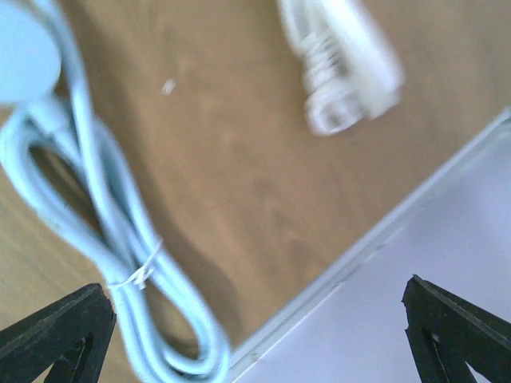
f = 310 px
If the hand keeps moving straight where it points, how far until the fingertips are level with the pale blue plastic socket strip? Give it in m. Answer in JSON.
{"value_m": 0.054}
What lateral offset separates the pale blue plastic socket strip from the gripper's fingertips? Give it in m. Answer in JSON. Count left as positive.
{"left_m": 0.084}
